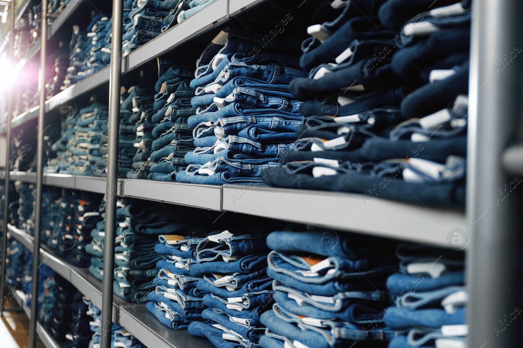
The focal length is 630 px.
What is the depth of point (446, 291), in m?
0.86
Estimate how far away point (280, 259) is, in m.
1.20
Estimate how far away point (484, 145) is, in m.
0.69
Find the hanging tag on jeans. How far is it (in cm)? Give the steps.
Position in the image: (427, 268)
Endpoints: (407, 268), (444, 269)
Span in the image = √((444 - 407)² + (269 - 268)²) = 37 px
Physical span ≈ 5.3 cm
Depth = focal length × physical span / span in the image = 630 × 5.3 / 37 = 90.2 cm
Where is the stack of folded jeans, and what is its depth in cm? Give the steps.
Position in the image: (241, 109)
Endpoints: (222, 183), (261, 34)
Span in the image = √((261 - 222)² + (183 - 34)²) = 154 px
Physical span ≈ 33.7 cm
Depth = focal length × physical span / span in the image = 630 × 33.7 / 154 = 137.9 cm
